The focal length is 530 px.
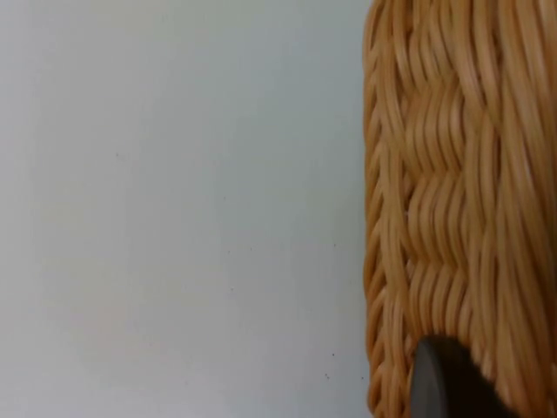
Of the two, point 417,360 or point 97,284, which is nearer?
point 417,360

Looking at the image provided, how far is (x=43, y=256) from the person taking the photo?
178 millimetres

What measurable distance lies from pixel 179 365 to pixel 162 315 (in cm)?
1.9

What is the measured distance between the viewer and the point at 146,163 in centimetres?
19.5

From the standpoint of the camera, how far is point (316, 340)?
22.0 centimetres

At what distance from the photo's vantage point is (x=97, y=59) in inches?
7.36

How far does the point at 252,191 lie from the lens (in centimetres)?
21.1

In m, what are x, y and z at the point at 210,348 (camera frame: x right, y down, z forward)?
(-0.027, 0.049, 0.201)

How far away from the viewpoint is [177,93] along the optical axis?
0.652ft

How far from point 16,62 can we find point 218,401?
0.14 m

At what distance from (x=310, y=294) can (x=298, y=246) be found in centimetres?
2.1

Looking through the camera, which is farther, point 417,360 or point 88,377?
point 88,377

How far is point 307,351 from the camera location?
21.8 cm

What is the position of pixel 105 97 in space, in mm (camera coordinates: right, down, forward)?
(-62, -42, 188)

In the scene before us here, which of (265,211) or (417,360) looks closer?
(417,360)

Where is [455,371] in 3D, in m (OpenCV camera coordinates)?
(0.032, 0.028, 0.098)

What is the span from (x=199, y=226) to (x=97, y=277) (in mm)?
40

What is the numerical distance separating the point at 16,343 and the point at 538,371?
0.15 m

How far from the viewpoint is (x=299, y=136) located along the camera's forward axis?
0.22 m

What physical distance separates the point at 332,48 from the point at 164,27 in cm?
7.4

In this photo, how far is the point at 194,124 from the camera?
0.662 ft
